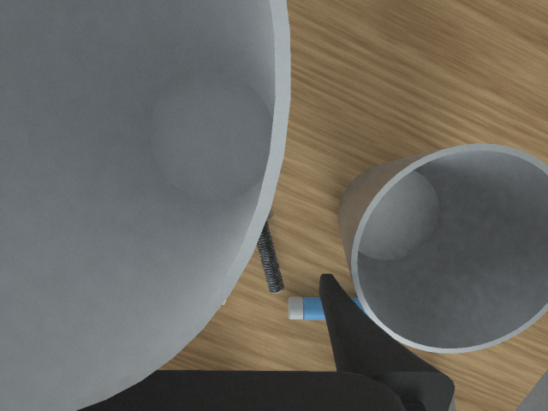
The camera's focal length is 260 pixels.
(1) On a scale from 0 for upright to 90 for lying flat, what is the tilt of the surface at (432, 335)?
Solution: 6 degrees
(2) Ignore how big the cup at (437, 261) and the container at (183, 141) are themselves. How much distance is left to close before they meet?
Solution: 4.2 centimetres
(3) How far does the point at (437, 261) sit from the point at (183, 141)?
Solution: 18.9 centimetres
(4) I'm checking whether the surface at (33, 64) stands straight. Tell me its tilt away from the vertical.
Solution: 1 degree
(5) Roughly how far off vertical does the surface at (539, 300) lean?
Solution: 6 degrees
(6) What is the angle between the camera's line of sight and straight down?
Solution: 12 degrees
